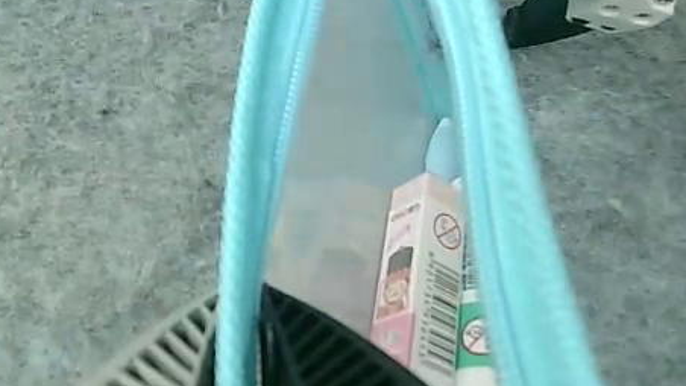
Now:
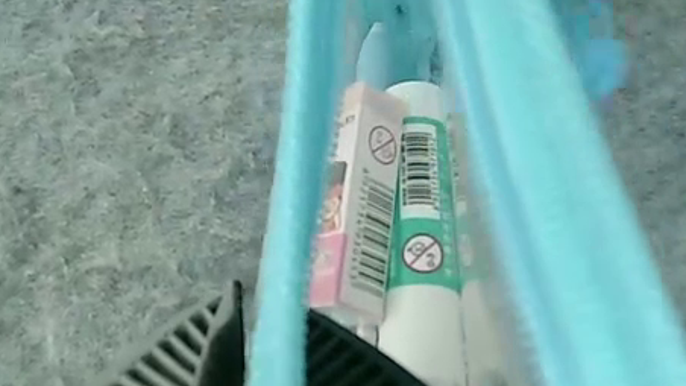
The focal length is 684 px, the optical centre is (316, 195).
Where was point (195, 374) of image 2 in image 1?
on the gripper
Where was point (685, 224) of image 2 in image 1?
out of view
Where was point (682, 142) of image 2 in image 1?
out of view
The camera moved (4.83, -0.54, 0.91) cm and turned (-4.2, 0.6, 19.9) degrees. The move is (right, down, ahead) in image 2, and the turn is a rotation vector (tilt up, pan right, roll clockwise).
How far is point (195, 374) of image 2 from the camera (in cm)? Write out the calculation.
In image 1: it moves with the camera, so can't triangulate
Estimated depth ≈ 10.2 cm
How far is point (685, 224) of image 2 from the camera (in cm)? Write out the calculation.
In image 1: out of view, so can't triangulate
Estimated depth ≈ 17.1 cm
